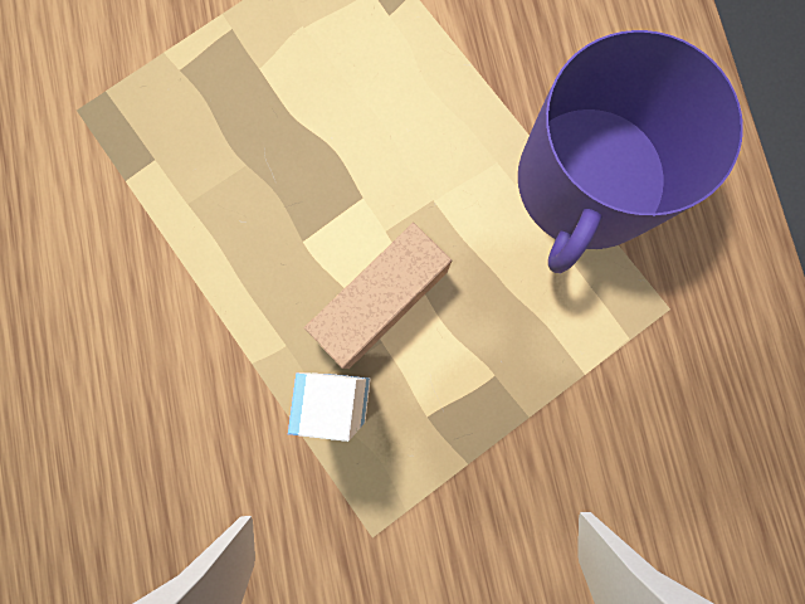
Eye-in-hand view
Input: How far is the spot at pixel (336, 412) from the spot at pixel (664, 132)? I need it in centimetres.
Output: Roughly 26.0 centimetres.
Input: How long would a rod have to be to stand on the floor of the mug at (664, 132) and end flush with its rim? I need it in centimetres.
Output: Roughly 7.6 centimetres.
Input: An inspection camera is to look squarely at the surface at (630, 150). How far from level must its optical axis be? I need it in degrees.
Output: Roughly 90°.
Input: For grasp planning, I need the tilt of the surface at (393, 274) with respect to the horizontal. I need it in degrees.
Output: Roughly 0°.
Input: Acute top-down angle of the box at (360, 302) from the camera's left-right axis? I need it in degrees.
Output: Roughly 45°.
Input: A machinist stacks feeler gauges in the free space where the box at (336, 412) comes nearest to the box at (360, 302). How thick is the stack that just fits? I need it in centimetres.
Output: Roughly 0.4 centimetres.
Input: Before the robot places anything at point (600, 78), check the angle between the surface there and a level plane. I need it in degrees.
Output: Roughly 88°.
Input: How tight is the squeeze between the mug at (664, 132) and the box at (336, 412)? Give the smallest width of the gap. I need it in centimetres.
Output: Roughly 11.8 centimetres.
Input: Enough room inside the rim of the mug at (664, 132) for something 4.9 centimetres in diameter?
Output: Yes.
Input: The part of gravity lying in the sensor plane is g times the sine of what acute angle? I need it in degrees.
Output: Roughly 8°.
